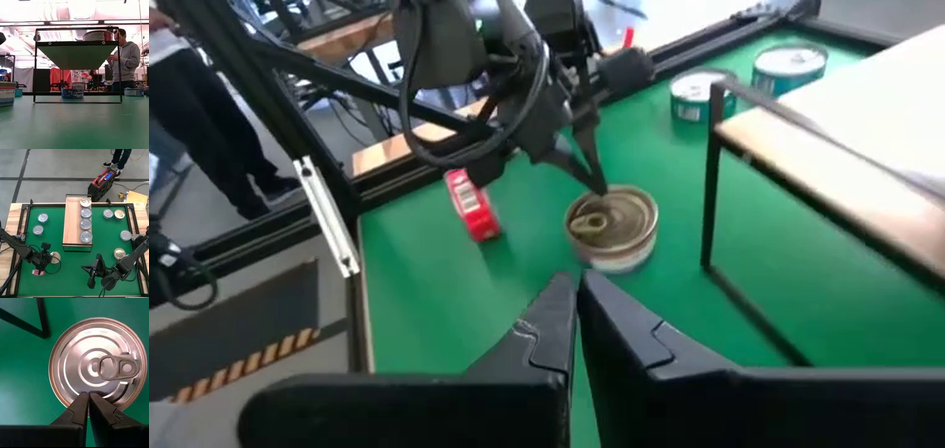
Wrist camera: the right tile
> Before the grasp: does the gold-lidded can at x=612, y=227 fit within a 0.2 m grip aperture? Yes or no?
Yes.
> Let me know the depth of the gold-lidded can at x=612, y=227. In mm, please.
Depth: 393 mm.
